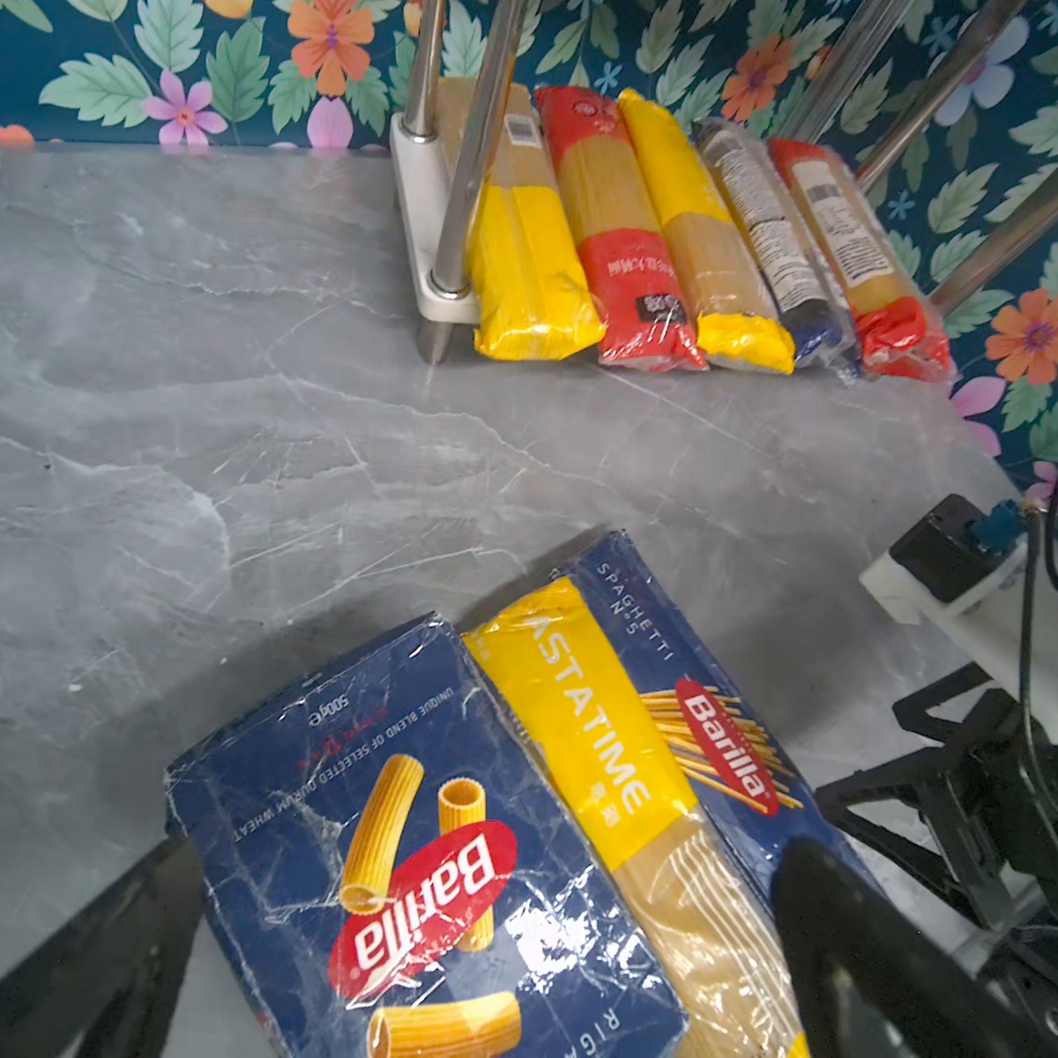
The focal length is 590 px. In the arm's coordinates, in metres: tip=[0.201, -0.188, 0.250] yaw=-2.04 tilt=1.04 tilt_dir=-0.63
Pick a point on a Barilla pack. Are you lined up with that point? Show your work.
Barilla pack: pixel (424, 923)
Going straight down, the gripper lands at: (383, 897)
Gap right in the picture ≈ 0.017 m
Gap up in the picture ≈ -0.008 m
Picture right, in the arm's axes = (cos(yaw), sin(yaw)) = (cos(-2.04), sin(-2.04)) = (-0.452, -0.892)
Picture up, in the arm's axes = (-sin(yaw), cos(yaw)) = (0.892, -0.452)
Move = gap right × picture right + gap up × picture up = 0.017 × (-0.452, -0.892) + (-0.008) × (0.892, -0.452) = (-0.015, -0.012) m
New position = tip + move = (0.201, -0.188) + (-0.015, -0.012) = (0.186, -0.200) m
Distance to move = √((-0.015)² + (-0.012)²) = 0.019 m
Lined up (within 0.02 m)? 0.019 < 0.02, so yes
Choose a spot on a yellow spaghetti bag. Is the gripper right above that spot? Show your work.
Yellow spaghetti bag: pixel (741, 336)
Going straight down, the gripper lands at: (383, 897)
Gap right in the picture ≈ 0.219 m
Gap up in the picture ≈ 0.331 m
Picture right, in the arm's axes = (cos(yaw), sin(yaw)) = (cos(-2.04), sin(-2.04)) = (-0.452, -0.892)
Picture up, in the arm's axes = (-sin(yaw), cos(yaw)) = (0.892, -0.452)
Move = gap right × picture right + gap up × picture up = 0.219 × (-0.452, -0.892) + 0.331 × (0.892, -0.452) = (0.196, -0.345) m
New position = tip + move = (0.201, -0.188) + (0.196, -0.345) = (0.397, -0.533) m
Distance to move = √(0.196² + (-0.345)²) = 0.397 m
Lined up (within 0.02 m)? 0.397 ≥ 0.02, so no
